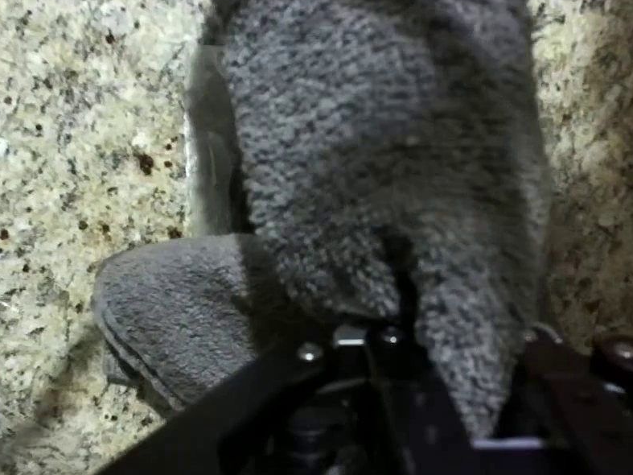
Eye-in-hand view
> Between the point at <25, 225> and the point at <434, 180>, what's closest to the camera? Tell me briefly.
The point at <434, 180> is closest.
> Estimate depth: the counter seen at <6, 152>. Answer in mm. No need to be exact. Tell me briefly.
About 321 mm from the camera.
> I wonder if the point at <145, 229> is further away from the camera than the point at <415, 171>. (yes/no)
yes
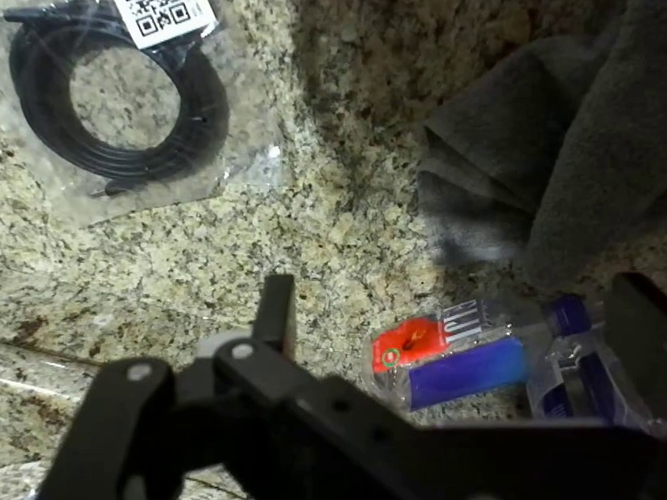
> Between the point at <528, 412> and the point at <42, 375>, what's closest to the camera? Tell me briefly.
The point at <42, 375> is closest.
> Estimate depth: the point at <171, 132>. Answer in mm. No need to be exact. Tell me briefly.
About 399 mm from the camera.
> I wonder if the point at <156, 53> is further away from the camera than the point at <38, 273>. (yes/no)
no
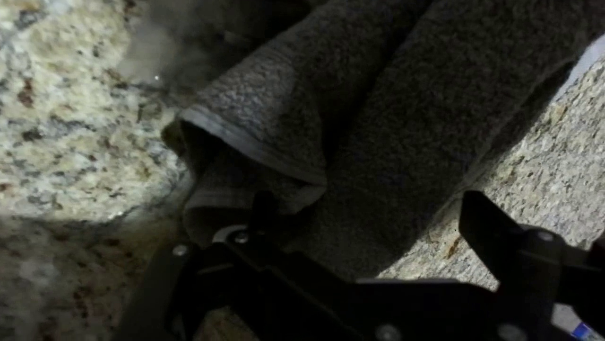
> Between the point at <137, 269> and the point at <457, 144>, what's closest to the camera? Tell me briefly.
The point at <457, 144> is closest.
> Estimate depth: the towel seen at <416, 118>. Answer in mm. No need to be exact. Tell me briefly.
About 152 mm from the camera.
> I wonder if the point at <515, 206> is further away from the camera than the point at <156, 94>. (yes/no)
yes
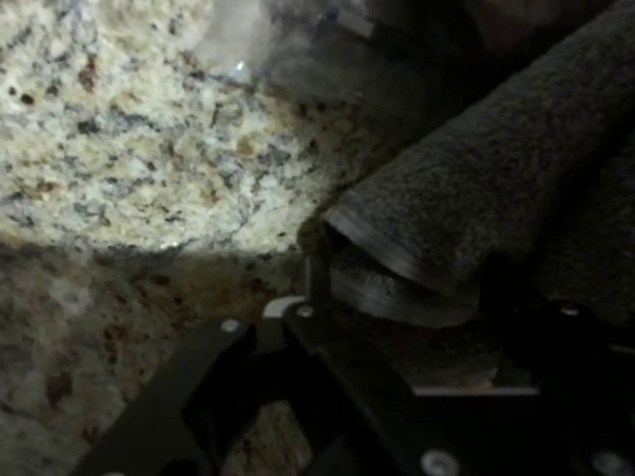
> Between the tabletop seen at <127, 145> and the towel seen at <479, 165>, what's closest to the camera? Tell me briefly.
The towel is closest.
> Estimate depth: the point at <93, 289>. Answer in mm. No need to be exact. Tell me briefly.
About 165 mm from the camera.
> I wonder if the point at <301, 340> is further away from the camera than the point at <246, 110>. (yes/no)
no
